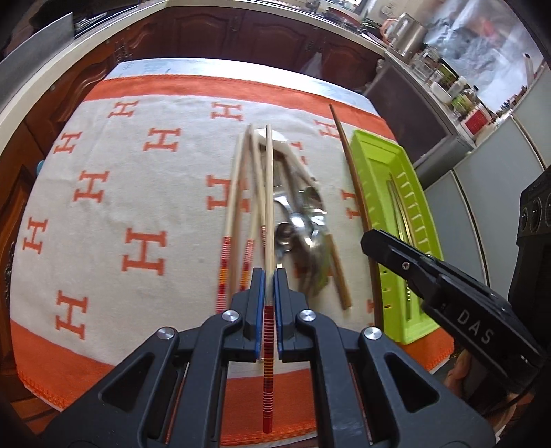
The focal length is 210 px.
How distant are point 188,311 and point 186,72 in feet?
1.365

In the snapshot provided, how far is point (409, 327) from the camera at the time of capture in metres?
0.212

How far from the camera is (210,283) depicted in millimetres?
185

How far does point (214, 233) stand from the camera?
208 millimetres

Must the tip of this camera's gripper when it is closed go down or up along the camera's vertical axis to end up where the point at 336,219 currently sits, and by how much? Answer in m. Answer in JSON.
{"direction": "up", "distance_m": 0.031}

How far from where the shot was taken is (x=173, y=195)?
0.213 metres

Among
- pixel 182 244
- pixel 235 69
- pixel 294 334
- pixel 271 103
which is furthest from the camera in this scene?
pixel 235 69

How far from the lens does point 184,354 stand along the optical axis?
0.205 ft

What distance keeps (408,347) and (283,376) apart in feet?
0.590

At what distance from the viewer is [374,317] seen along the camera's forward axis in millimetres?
211

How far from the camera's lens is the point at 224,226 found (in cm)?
21.4

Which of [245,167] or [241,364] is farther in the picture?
[245,167]

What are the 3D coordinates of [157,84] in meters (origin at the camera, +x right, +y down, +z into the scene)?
(-0.203, -0.239, 0.289)

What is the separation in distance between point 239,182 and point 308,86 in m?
0.330

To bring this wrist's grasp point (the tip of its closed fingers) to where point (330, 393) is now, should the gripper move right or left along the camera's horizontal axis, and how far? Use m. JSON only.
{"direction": "right", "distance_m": 0.017}

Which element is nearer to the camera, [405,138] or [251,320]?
[251,320]

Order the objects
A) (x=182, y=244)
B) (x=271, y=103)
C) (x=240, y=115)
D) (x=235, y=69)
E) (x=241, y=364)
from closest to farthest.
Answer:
(x=241, y=364) < (x=182, y=244) < (x=240, y=115) < (x=271, y=103) < (x=235, y=69)

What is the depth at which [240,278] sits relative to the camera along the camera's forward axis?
7.67 inches

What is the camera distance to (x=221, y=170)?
0.799 ft

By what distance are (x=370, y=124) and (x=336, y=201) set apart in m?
0.262

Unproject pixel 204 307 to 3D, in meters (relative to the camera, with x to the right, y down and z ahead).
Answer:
(-0.060, 0.083, 0.174)

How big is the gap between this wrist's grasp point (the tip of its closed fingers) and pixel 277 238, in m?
0.088

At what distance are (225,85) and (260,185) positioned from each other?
0.753ft

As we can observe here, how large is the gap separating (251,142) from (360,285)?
230 millimetres

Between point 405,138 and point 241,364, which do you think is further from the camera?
point 405,138

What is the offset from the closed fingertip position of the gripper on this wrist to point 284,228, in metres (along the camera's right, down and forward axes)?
(0.015, -0.022, 0.087)

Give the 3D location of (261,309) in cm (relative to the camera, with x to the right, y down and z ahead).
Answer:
(-0.4, 4.1, 8.6)
